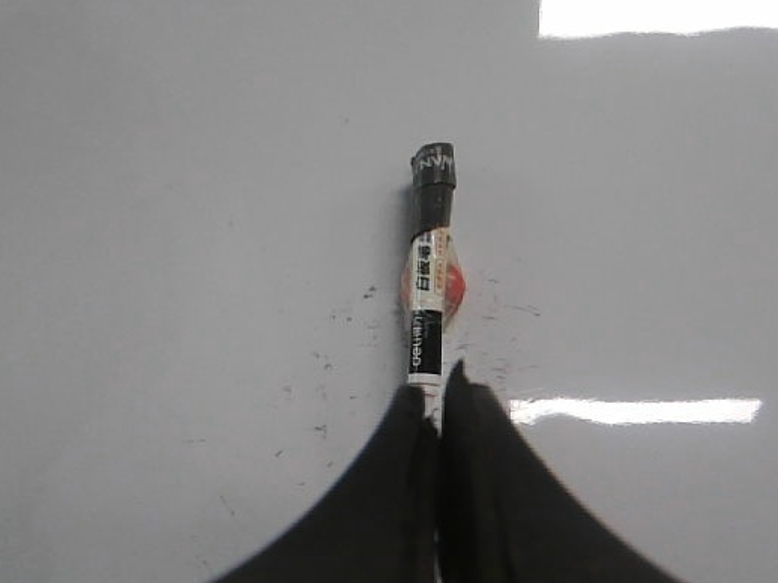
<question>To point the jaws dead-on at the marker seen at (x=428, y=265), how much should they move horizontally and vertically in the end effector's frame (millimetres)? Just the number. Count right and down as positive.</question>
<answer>-5, 40</answer>
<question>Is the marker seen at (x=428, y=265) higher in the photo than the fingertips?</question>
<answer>yes</answer>
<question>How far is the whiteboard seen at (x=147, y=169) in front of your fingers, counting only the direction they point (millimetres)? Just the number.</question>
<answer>267</answer>
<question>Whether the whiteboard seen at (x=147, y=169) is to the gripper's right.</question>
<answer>no</answer>
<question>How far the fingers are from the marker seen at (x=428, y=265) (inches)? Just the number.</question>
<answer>8.4</answer>
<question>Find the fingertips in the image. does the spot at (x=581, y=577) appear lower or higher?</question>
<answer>lower</answer>
